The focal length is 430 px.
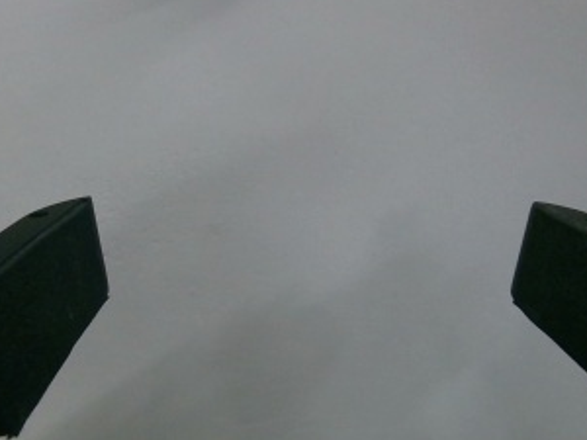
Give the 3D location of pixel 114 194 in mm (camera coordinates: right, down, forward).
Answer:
(-67, -10, 157)

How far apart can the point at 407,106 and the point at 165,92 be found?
108 mm

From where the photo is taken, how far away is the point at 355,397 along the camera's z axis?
125 millimetres

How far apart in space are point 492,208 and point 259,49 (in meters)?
0.128

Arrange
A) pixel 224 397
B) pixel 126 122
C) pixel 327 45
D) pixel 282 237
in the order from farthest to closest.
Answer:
pixel 327 45, pixel 126 122, pixel 282 237, pixel 224 397

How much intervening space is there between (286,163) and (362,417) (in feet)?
0.314

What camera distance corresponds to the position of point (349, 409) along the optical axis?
12.4 centimetres

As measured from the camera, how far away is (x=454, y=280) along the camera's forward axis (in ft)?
0.484

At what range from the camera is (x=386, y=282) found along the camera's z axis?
0.146m

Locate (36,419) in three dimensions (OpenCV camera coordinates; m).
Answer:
(-0.073, 0.057, 0.116)

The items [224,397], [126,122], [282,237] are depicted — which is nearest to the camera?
[224,397]

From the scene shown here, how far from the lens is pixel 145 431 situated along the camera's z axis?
11.7cm

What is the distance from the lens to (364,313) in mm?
139

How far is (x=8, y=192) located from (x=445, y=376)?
16.6 centimetres

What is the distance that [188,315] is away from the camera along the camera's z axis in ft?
0.443

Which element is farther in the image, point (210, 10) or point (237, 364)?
point (210, 10)

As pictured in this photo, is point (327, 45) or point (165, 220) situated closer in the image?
point (165, 220)

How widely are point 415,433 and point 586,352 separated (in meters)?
0.061

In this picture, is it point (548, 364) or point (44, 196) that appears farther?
point (44, 196)

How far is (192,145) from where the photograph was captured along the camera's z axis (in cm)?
17.2

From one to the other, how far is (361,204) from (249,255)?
4.7 centimetres

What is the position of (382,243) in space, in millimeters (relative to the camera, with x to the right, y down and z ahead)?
(32, 8, 153)

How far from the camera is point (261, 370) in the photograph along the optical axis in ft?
0.418
